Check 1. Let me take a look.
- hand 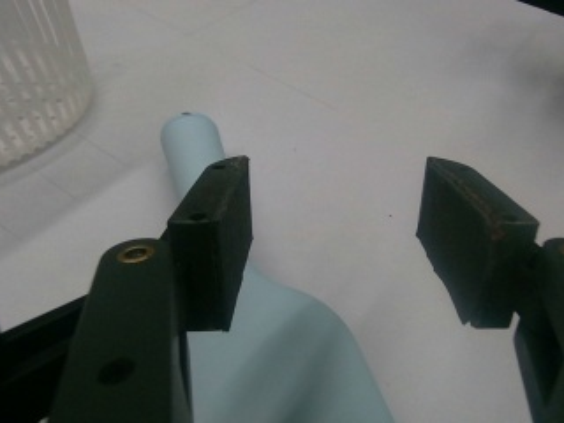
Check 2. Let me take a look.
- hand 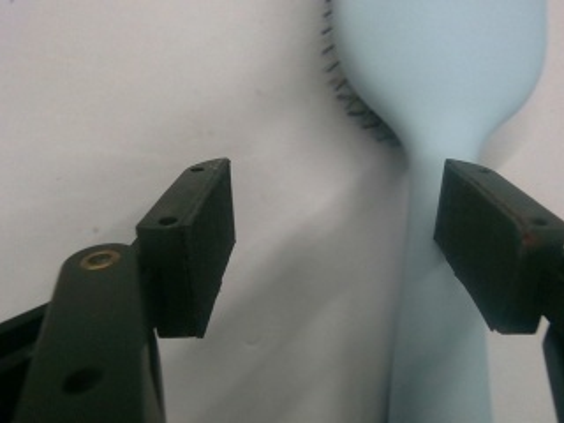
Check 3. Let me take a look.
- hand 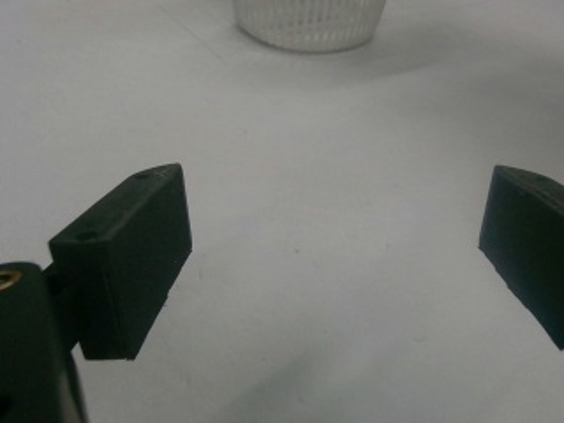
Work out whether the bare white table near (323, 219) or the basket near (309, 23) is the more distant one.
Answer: the basket
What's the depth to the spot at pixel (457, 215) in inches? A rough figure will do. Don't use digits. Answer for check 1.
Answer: three inches
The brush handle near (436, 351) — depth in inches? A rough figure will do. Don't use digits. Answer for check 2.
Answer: four inches
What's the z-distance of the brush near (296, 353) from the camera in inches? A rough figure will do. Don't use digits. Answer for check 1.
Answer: five inches
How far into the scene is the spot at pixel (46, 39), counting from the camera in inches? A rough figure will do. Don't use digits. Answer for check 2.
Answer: six inches
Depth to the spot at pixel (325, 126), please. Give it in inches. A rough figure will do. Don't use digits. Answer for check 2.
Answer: six inches
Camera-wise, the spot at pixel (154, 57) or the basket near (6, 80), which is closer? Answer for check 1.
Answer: the basket near (6, 80)
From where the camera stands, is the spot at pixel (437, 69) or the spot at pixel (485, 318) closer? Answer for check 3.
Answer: the spot at pixel (485, 318)
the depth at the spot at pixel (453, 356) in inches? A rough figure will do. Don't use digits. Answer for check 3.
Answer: six inches
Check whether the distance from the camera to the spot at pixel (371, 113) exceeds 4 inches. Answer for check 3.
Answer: yes
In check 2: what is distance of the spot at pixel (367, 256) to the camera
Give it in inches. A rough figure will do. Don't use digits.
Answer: five inches
